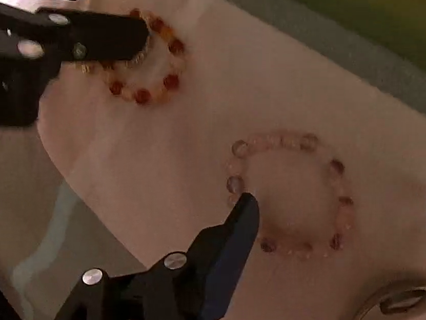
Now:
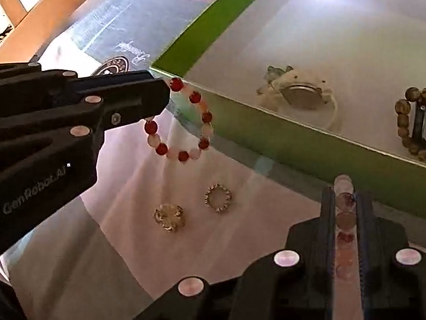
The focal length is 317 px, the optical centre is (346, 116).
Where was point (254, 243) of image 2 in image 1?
[185, 84]
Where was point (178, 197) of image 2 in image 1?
hidden
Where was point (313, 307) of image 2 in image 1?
on the gripper
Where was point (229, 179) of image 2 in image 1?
out of view
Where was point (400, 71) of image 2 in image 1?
out of view
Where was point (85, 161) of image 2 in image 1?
on the gripper
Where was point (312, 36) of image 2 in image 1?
out of view
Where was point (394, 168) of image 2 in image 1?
out of view
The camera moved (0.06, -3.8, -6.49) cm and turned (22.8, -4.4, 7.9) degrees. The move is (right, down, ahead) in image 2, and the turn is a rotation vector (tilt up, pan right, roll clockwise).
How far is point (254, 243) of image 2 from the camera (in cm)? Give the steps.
Same point in image 1: (185, 84)
Lens distortion: too large to triangulate
Estimated depth: about 19.9 cm
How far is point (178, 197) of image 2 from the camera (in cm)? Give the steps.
Same point in image 1: hidden, so can't triangulate
Estimated depth: about 22.1 cm
